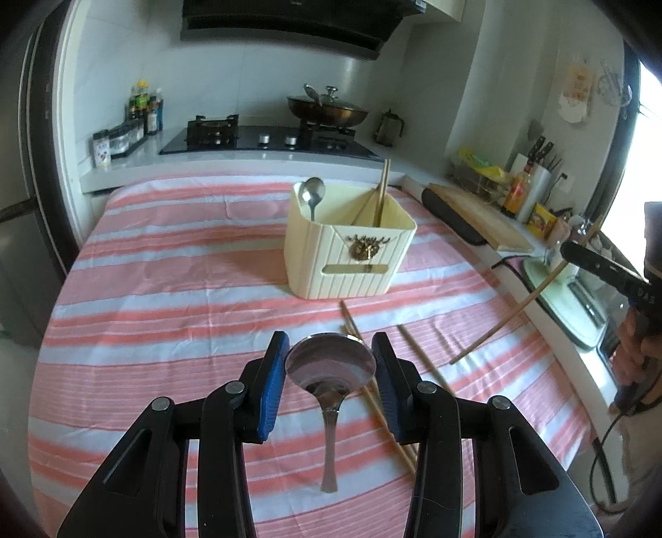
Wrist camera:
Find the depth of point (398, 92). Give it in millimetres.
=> I'd say 1043 millimetres.
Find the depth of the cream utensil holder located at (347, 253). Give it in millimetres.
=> I'd say 318 millimetres.
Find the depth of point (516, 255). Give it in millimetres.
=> I'd say 504 millimetres.
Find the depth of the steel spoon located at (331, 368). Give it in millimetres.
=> I'd say 99 millimetres.
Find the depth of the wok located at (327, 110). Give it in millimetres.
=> I'd say 733 millimetres.
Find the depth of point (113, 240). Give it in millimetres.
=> I'd say 357 millimetres.
